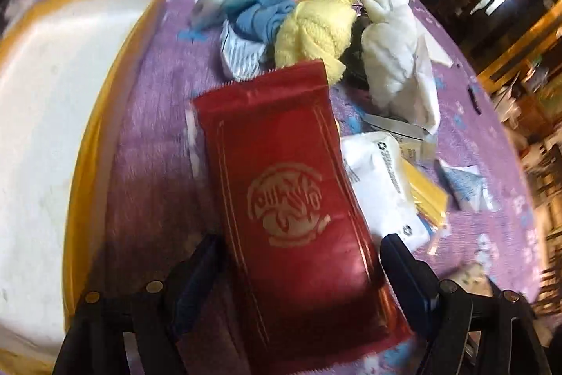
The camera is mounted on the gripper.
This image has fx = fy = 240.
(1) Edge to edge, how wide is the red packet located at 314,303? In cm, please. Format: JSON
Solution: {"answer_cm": 6.0}
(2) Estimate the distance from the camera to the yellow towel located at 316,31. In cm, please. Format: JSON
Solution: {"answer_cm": 12.4}
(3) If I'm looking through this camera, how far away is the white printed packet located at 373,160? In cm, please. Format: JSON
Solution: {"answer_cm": 13.5}
